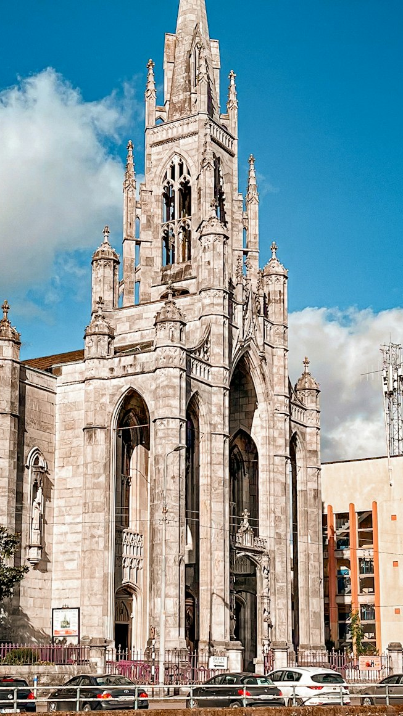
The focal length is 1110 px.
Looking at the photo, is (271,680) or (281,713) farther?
(271,680)

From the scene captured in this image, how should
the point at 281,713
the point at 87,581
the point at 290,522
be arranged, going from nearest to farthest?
1. the point at 281,713
2. the point at 87,581
3. the point at 290,522

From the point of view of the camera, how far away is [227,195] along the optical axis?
72.1 m

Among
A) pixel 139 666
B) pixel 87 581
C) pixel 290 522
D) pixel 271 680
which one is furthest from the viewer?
pixel 290 522

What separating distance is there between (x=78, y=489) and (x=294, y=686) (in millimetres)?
23883

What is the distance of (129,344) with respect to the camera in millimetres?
64848

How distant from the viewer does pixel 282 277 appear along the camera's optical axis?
232ft

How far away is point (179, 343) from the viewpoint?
56829 millimetres

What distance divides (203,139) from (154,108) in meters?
5.26

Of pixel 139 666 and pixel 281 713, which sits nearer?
pixel 281 713

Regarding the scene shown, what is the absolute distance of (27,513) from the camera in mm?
56844

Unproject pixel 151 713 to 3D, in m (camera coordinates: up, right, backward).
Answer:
(-9.86, -1.39, -30.85)

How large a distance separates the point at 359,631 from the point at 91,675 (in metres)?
40.9

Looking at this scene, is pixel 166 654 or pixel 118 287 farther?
pixel 118 287

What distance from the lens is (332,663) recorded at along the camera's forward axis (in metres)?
64.4

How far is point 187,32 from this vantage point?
73.9m

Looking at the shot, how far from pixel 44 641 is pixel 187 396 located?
14634mm

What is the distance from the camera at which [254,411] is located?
67375 millimetres

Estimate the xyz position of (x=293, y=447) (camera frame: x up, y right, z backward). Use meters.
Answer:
(-5.74, 5.89, -71.46)

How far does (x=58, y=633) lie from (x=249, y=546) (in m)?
12.7

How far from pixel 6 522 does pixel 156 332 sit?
40.1 ft

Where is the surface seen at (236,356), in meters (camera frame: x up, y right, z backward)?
(0.07, 1.98, -63.70)

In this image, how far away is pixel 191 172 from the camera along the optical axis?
70.2 meters
